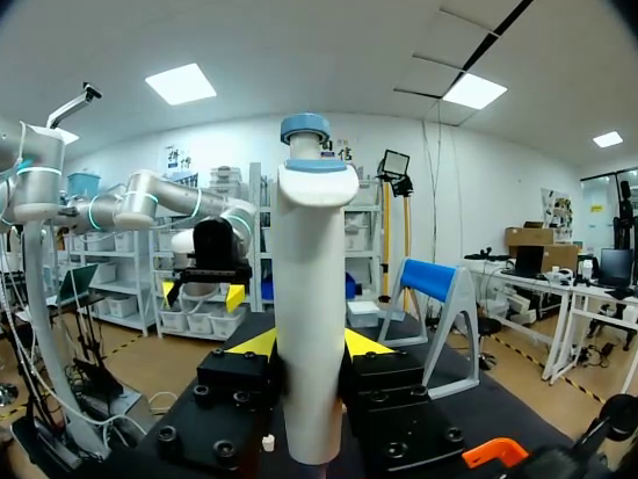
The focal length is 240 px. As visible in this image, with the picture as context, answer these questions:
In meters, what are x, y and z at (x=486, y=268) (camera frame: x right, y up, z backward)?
(1.647, -0.277, -1.983)

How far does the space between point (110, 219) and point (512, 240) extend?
12.648 ft

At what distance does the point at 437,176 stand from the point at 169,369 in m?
3.550

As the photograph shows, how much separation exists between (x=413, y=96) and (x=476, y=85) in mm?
754

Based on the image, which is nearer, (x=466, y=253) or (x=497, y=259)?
(x=497, y=259)

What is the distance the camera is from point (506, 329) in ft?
6.875

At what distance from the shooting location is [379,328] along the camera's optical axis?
826 millimetres

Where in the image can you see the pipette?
[311,306]

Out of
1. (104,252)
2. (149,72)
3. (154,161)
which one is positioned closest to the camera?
(149,72)

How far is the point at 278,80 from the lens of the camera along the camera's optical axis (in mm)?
2039

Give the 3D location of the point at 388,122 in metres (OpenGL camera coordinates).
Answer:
(0.875, 1.475, -2.753)

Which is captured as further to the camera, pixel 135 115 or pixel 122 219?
pixel 135 115

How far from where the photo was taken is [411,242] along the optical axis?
272.1 cm

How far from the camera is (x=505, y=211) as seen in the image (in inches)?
109.68

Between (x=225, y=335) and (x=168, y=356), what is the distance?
62.8 cm

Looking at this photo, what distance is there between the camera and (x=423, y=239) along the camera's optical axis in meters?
2.727

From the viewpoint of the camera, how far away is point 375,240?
2.553m

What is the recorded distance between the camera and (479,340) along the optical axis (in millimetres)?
1592
